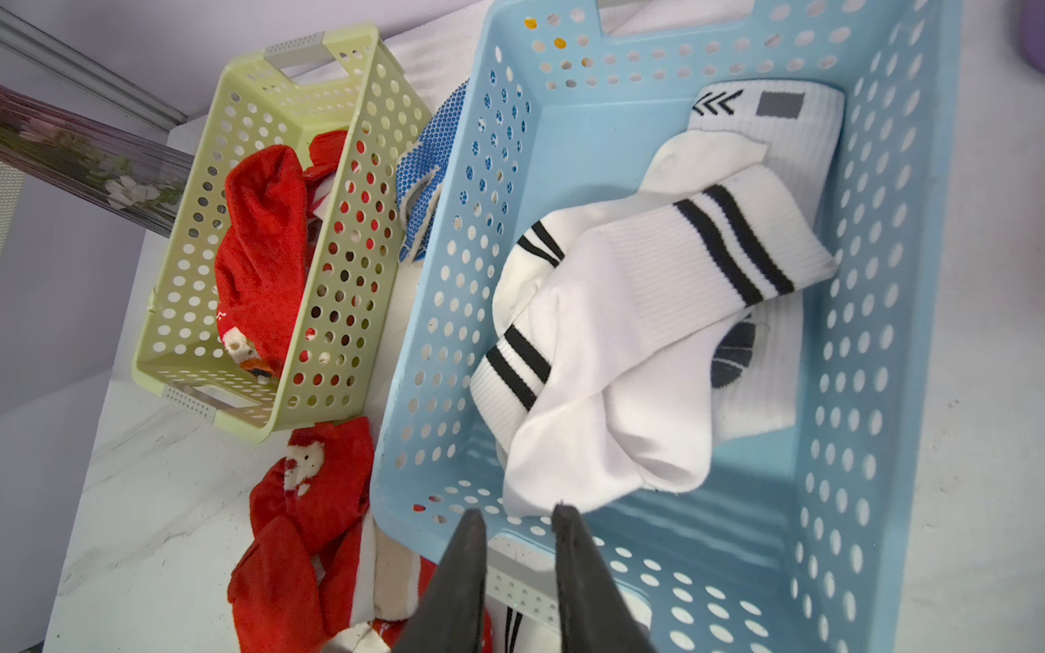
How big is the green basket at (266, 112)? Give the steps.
True size ~ 29.4 cm
Opposite edges: (234, 432), (346, 28)
Apparent size = sqrt((346 - 234)**2 + (432 - 28)**2) = 419 px
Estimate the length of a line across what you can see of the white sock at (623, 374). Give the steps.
True size ~ 21.8 cm
Opposite edges: (512, 513), (779, 180)
Apparent size = sqrt((779 - 512)**2 + (513 - 180)**2) = 427 px
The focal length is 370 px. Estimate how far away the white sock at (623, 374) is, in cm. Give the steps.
Distance from the camera = focal length * true size / apparent size = 370 * 21.8 / 427 = 18.9 cm
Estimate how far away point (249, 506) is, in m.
0.32
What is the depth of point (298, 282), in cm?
27.7
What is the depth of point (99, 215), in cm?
52.1
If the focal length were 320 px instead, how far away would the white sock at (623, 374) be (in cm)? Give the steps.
Distance from the camera = focal length * true size / apparent size = 320 * 21.8 / 427 = 16.3 cm
